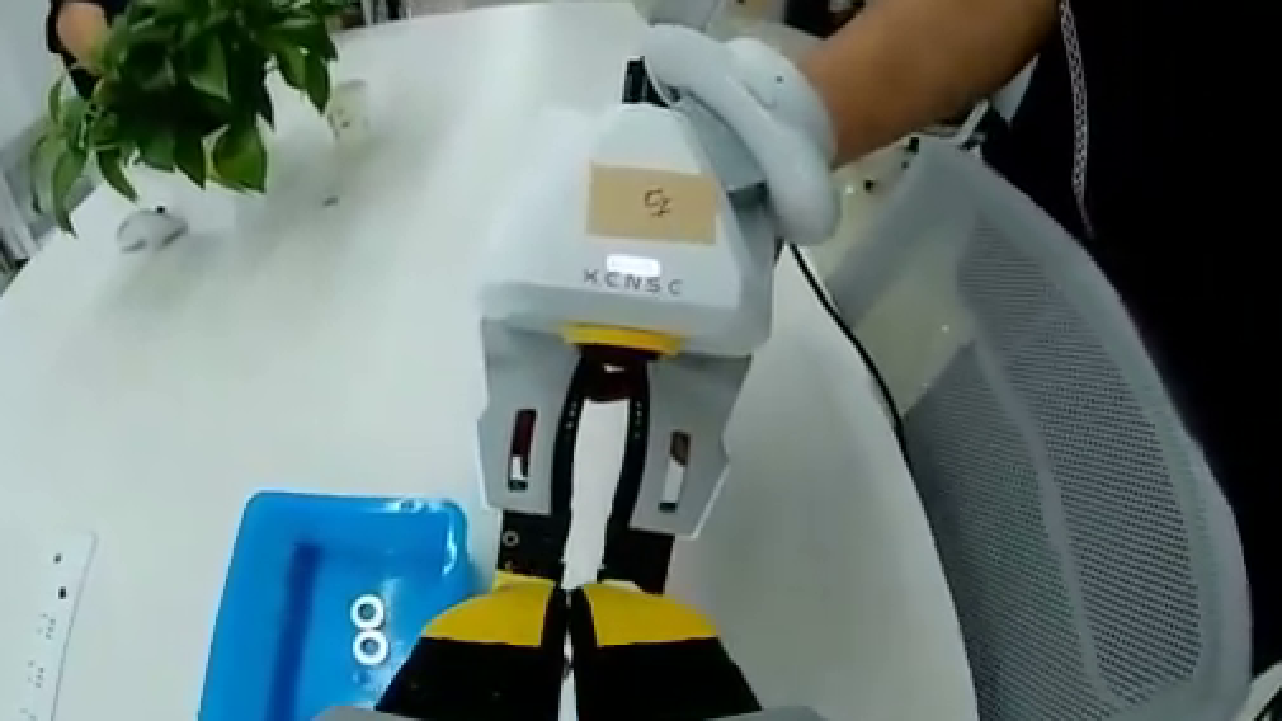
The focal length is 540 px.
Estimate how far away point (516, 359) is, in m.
0.17
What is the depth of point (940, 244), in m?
0.32
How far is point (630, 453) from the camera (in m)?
0.18
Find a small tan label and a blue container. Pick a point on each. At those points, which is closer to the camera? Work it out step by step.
Small tan label: pixel (668, 206), depth ≈ 10.2 cm
Blue container: pixel (336, 580), depth ≈ 25.8 cm
Compare the depths: 10.2 < 25.8
Answer: small tan label
